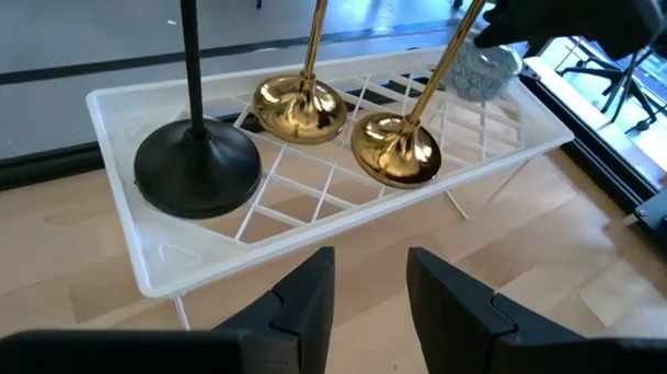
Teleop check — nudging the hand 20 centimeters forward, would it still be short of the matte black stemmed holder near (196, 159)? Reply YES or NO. NO
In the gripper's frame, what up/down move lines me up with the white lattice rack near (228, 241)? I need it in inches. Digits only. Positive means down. 1.1
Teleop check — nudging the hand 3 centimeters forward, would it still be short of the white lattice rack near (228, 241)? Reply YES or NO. YES
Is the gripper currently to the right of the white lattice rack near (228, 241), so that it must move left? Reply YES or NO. YES
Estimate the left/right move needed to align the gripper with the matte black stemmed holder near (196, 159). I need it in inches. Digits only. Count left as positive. 3.3
